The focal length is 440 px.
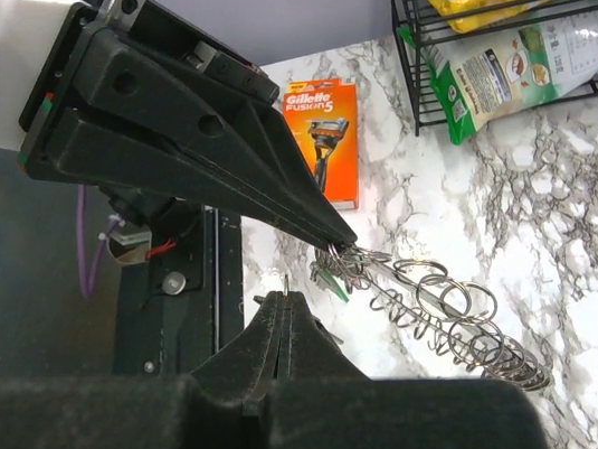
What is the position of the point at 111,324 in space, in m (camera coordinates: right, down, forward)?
(-0.231, 0.123, 0.537)

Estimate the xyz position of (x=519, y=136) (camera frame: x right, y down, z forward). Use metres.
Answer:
(0.269, -0.107, 0.533)

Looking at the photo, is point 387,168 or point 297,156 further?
point 387,168

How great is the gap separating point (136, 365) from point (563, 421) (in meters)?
0.446

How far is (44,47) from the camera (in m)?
0.149

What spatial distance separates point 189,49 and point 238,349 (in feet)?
0.470

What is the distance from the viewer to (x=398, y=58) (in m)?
0.633

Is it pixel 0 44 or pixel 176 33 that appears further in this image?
pixel 176 33

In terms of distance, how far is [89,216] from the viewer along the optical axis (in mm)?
625

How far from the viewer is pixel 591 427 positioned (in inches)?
14.98

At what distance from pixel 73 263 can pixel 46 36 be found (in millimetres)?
512

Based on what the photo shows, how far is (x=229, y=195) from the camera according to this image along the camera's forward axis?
0.590 feet

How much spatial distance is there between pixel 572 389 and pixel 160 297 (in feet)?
1.489

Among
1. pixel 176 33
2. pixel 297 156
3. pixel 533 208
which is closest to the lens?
pixel 176 33

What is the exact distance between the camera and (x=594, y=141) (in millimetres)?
507

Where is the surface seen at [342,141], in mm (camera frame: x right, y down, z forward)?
(55, -104, 561)

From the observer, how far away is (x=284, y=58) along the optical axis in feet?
2.336

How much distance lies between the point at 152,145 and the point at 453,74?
1.411 feet

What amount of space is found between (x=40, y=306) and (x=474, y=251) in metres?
0.548

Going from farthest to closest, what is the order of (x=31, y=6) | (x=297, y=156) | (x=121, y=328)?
(x=121, y=328) > (x=297, y=156) > (x=31, y=6)

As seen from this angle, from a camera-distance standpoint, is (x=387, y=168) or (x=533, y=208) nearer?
(x=533, y=208)

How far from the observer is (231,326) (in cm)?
50.7

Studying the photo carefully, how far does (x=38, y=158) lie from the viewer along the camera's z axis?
0.514 feet
